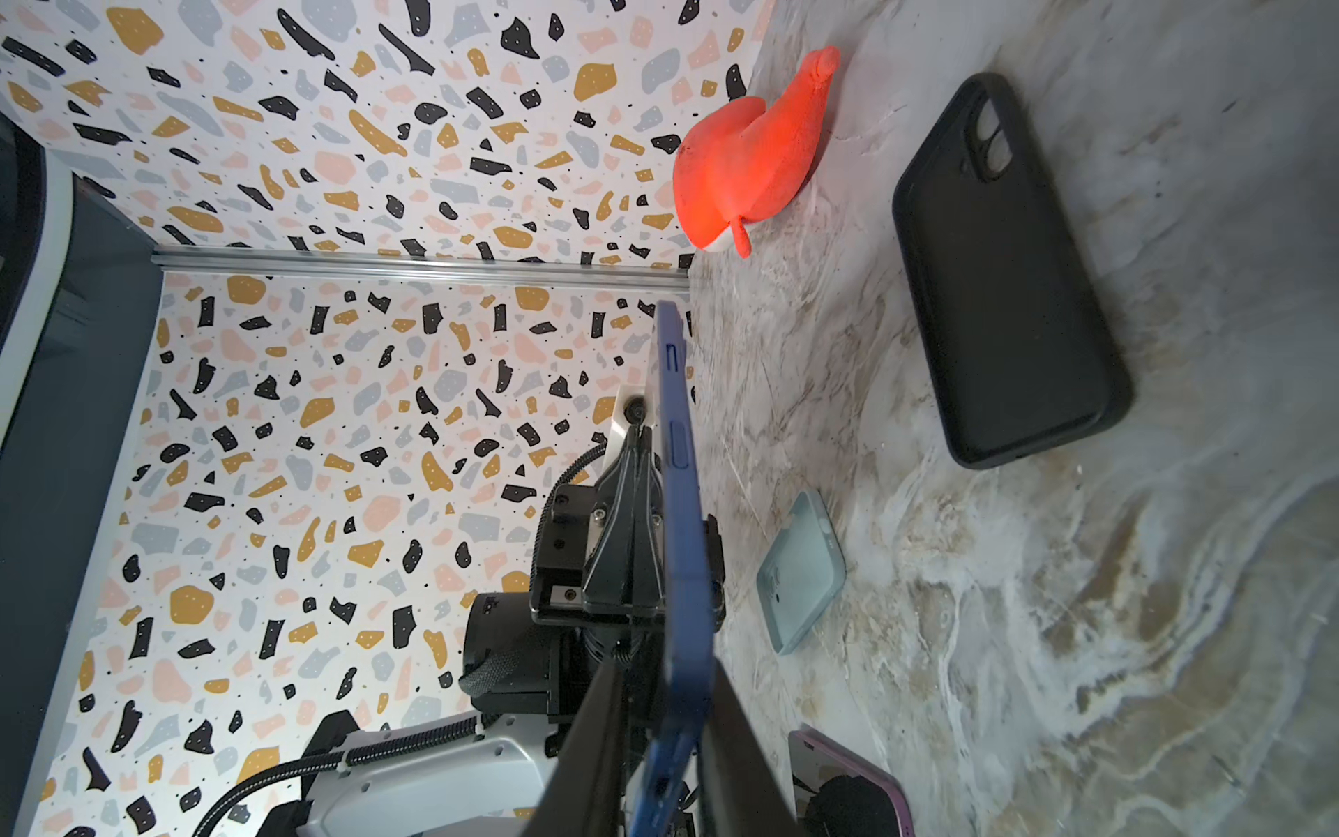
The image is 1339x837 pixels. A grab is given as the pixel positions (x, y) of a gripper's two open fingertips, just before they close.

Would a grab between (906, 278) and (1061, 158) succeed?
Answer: Yes

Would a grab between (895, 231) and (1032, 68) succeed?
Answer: No

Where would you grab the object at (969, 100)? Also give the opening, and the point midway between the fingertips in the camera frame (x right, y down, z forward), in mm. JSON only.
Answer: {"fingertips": [[918, 344], [953, 318]], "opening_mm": 26, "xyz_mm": [137, -39, 235]}

